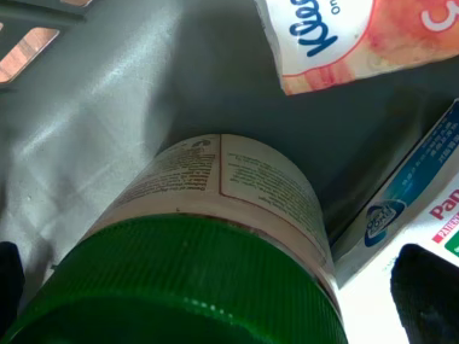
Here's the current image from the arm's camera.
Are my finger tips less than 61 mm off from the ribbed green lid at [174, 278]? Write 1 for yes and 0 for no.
1
